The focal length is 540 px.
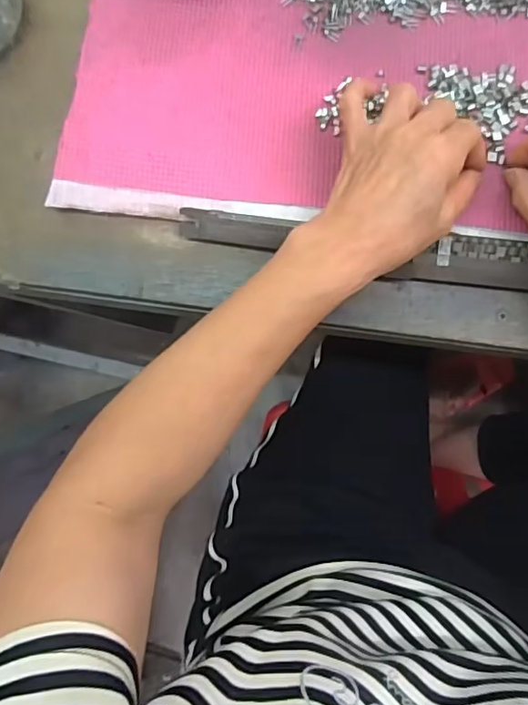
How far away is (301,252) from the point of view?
0.303 meters

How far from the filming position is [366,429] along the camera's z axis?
0.605 m

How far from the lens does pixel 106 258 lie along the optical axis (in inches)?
15.65

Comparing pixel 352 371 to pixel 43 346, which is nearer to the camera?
pixel 352 371

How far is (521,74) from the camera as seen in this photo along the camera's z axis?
1.159 ft

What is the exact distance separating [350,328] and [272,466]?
25.4 centimetres

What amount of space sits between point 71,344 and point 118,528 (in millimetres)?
802

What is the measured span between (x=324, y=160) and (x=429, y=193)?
0.105 m

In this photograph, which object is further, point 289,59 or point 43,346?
point 43,346

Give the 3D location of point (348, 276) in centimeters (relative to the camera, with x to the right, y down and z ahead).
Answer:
(4.8, -4.4, 29.9)

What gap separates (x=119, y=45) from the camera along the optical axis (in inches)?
15.35

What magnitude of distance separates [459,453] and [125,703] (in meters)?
0.616

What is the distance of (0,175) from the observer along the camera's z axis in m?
0.408

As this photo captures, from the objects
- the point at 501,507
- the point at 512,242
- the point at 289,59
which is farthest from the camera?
the point at 501,507

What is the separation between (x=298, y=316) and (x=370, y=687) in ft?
0.612

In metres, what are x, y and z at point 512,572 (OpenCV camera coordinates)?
(0.249, 0.217, 0.541)

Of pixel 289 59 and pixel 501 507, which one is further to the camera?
pixel 501 507

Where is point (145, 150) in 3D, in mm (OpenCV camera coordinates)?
(-84, -145, 384)

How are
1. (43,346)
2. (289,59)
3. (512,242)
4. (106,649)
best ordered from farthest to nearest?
(43,346) → (289,59) → (512,242) → (106,649)

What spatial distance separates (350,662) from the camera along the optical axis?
0.286 m

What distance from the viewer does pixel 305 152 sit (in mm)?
370

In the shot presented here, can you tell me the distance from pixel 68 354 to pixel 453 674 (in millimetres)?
803

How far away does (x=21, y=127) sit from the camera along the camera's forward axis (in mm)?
410
